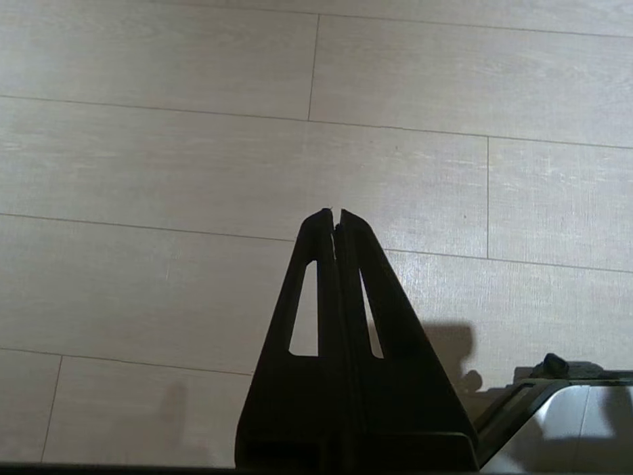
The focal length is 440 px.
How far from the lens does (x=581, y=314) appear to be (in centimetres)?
64.9

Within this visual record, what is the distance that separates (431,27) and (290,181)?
0.355 m

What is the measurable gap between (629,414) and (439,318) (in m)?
0.276

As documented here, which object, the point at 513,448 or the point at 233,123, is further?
the point at 233,123

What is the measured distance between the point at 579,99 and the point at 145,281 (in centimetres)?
73.4

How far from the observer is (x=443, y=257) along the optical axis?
660mm

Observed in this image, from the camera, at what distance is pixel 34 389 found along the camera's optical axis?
1.959 feet

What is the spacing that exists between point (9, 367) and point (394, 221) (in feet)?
1.964

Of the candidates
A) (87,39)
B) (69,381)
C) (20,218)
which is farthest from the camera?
(87,39)

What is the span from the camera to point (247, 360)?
614mm

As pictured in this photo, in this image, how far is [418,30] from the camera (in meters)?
0.739

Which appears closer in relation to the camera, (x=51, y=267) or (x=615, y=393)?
(x=615, y=393)

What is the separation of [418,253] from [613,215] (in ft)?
0.996

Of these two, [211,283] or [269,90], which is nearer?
[211,283]

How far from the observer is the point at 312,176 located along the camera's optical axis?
681mm

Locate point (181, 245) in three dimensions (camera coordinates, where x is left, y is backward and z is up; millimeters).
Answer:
(201, -649, -12)

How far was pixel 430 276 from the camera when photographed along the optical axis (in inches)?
25.72

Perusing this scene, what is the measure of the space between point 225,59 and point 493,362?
623mm

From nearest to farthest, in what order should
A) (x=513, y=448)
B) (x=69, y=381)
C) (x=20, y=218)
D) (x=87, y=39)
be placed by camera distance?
(x=513, y=448)
(x=69, y=381)
(x=20, y=218)
(x=87, y=39)

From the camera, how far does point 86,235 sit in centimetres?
64.8

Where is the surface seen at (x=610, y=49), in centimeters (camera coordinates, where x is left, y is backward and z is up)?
(-47.9, -74.0, 30.7)

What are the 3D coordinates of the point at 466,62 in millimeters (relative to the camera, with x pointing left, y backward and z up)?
(-243, -730, 286)

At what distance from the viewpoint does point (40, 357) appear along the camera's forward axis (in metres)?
0.607
